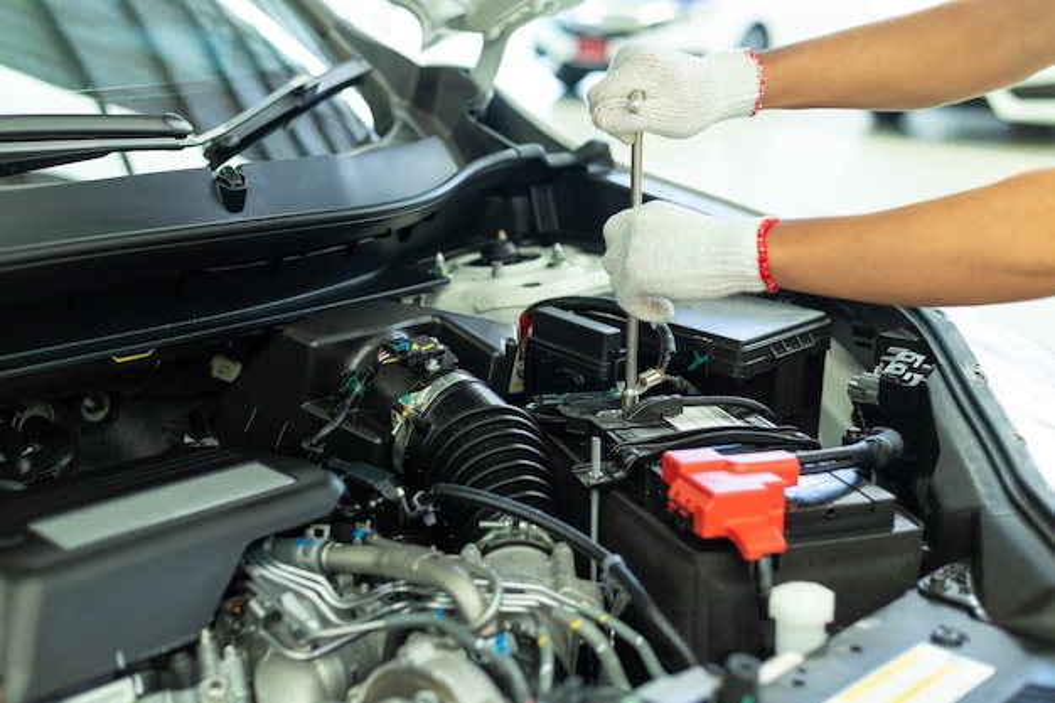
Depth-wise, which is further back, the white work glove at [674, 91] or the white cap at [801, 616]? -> The white work glove is further.
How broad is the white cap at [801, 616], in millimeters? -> I'd estimate 41 millimeters.
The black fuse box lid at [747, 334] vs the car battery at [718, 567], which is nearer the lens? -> the car battery
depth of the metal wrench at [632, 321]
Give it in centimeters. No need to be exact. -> Looks like 119 centimeters.
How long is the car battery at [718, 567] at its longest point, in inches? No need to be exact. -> around 9 inches
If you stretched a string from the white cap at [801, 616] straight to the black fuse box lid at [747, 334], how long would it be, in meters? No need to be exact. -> Just about 0.33 meters.
